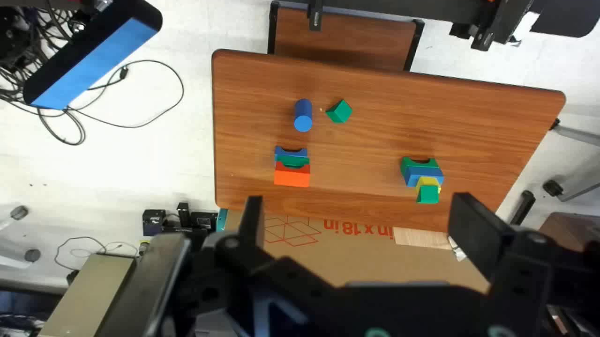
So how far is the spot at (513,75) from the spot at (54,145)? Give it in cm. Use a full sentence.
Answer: A string stretched from the spot at (513,75) to the spot at (54,145) would measure 198.8 centimetres.
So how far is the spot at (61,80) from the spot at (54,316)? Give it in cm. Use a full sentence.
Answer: A string stretched from the spot at (61,80) to the spot at (54,316) would measure 204.1 centimetres.
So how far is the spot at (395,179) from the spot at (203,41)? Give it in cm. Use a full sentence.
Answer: A string stretched from the spot at (395,179) to the spot at (203,41) would measure 95.1 centimetres.
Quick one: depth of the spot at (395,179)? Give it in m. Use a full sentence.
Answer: From the viewpoint of this photo, the spot at (395,179) is 0.689 metres away.
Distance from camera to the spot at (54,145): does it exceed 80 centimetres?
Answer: Yes.
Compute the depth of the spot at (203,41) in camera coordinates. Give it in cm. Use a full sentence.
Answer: The distance from the camera to the spot at (203,41) is 128.3 centimetres.
